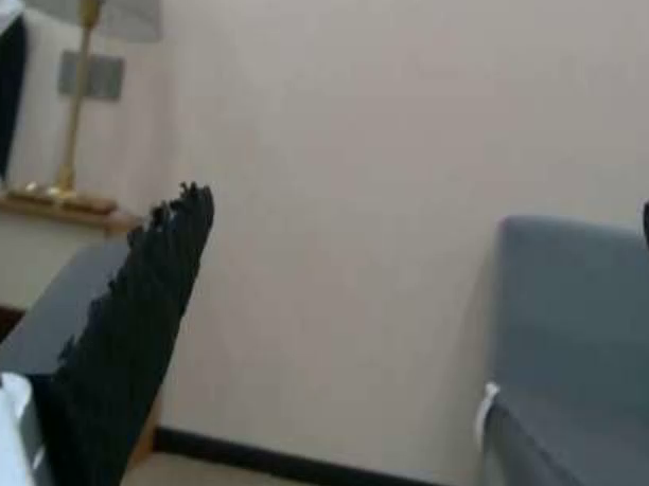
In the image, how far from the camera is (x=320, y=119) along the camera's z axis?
4.569ft

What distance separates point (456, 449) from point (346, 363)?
0.32m

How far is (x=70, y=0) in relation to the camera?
122.0 centimetres

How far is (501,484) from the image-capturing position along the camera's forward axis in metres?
0.76

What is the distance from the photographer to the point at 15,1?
1.48 m

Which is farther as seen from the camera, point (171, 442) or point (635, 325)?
point (171, 442)

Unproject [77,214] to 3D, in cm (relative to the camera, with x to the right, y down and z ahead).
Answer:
(-49.2, -4.6, 110.7)

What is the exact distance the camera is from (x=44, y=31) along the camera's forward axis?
1519 mm

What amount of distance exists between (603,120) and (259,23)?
0.95 meters

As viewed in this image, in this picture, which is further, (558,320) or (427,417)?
(427,417)

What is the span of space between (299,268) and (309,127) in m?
0.28

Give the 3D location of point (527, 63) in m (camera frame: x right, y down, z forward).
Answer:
(0.542, -0.360, 1.304)

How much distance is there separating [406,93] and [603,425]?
0.80m

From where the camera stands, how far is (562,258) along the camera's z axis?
1137 mm

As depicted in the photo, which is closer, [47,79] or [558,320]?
[558,320]

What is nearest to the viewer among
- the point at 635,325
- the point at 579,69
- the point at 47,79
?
the point at 635,325

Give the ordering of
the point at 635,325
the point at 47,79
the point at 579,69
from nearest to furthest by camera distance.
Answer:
1. the point at 635,325
2. the point at 579,69
3. the point at 47,79

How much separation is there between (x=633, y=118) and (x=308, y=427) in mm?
1040

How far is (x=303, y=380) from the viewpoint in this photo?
1.37m

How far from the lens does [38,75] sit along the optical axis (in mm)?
1518

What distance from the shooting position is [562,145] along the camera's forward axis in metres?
1.28

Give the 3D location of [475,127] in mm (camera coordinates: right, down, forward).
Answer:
(404, -230, 1322)

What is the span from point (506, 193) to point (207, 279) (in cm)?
80.9
